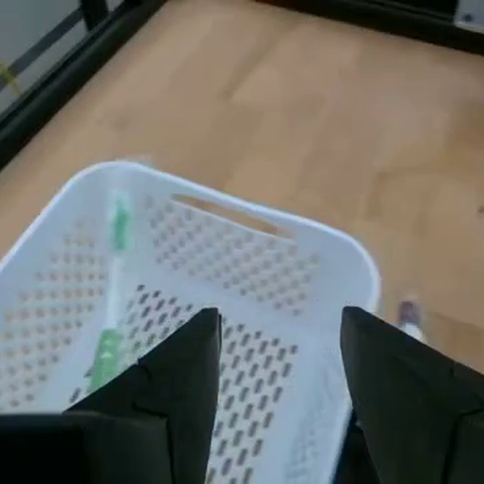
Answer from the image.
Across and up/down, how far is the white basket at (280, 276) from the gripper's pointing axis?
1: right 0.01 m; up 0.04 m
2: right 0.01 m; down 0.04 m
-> 2: right 0.01 m; down 0.04 m
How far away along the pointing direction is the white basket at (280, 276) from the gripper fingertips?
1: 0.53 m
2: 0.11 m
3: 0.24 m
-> 2: 0.11 m
